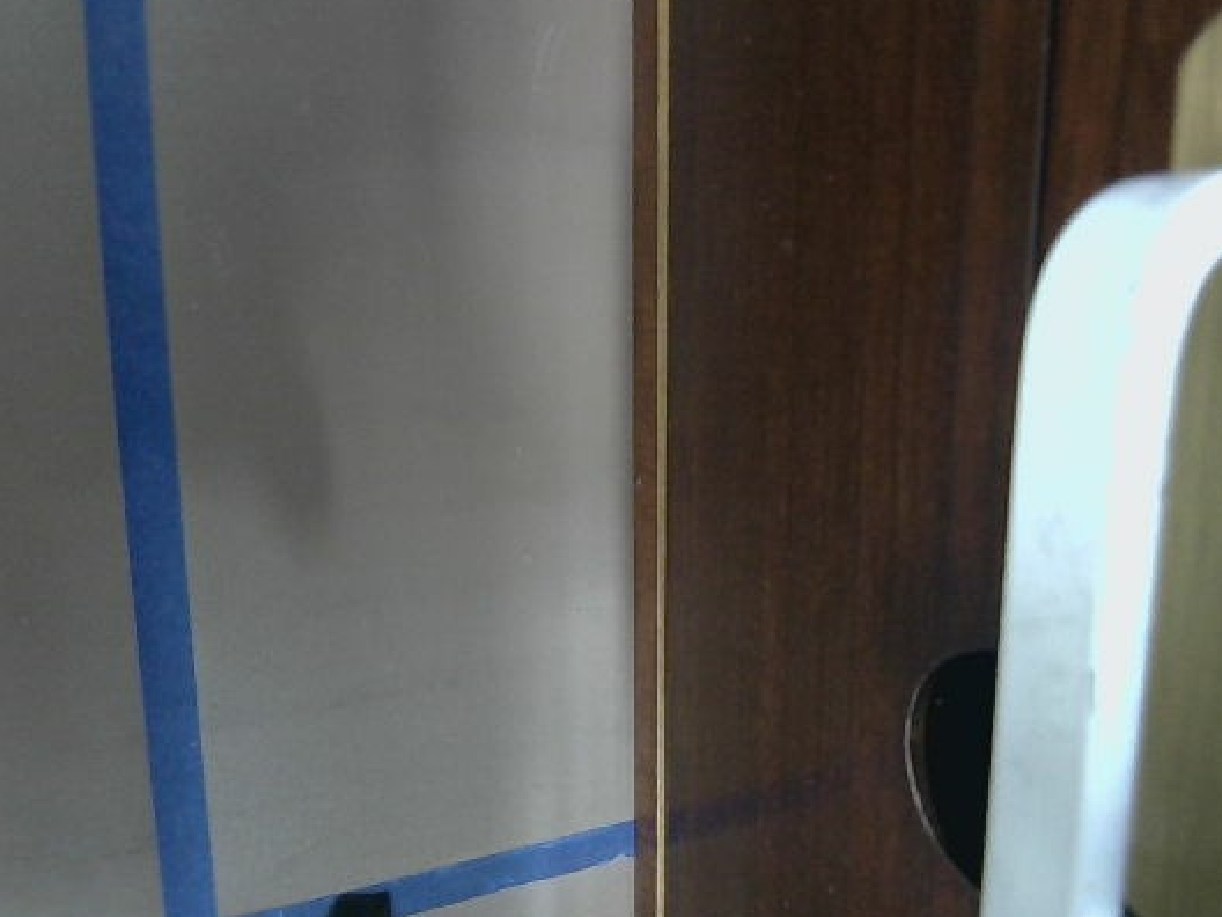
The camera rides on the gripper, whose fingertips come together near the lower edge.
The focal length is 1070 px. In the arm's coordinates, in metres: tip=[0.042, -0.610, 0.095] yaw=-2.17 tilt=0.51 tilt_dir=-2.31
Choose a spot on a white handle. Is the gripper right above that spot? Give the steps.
White handle: pixel (1125, 272)
Going straight down, the gripper lands at: (479, 712)
Gap right in the picture ~ 0.009 m
Gap up in the picture ~ 0.090 m
Picture right, in the arm's axes = (cos(yaw), sin(yaw)) = (cos(-2.17), sin(-2.17)) = (-0.564, -0.826)
Picture up, in the arm's axes = (-sin(yaw), cos(yaw)) = (0.826, -0.564)
Move = gap right * picture right + gap up * picture up = 0.009 * (-0.564, -0.826) + 0.090 * (0.826, -0.564) = (0.069, -0.058) m
Goal = tip + move = (0.042, -0.610) + (0.069, -0.058) = (0.111, -0.668) m
Length of the move = sqrt(0.069**2 + (-0.058)**2) = 0.090 m
Lined up (within 0.02 m)? 0.090 >= 0.02, so no
